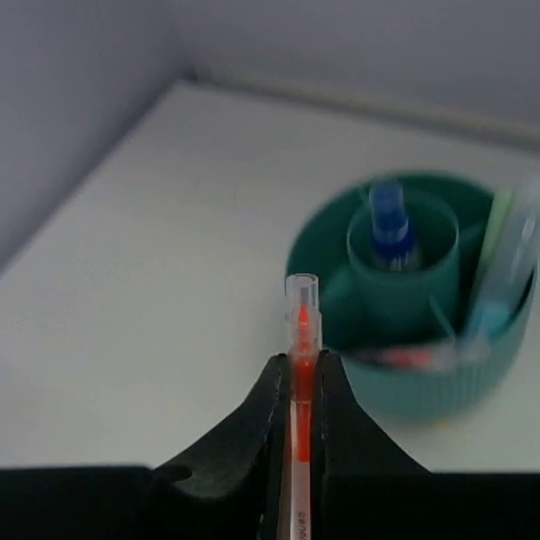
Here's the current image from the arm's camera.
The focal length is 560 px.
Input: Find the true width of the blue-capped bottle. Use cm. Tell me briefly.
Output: About 2.2 cm across.
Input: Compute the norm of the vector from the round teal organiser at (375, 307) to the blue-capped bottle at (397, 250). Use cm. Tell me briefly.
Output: Estimated: 4.3 cm.
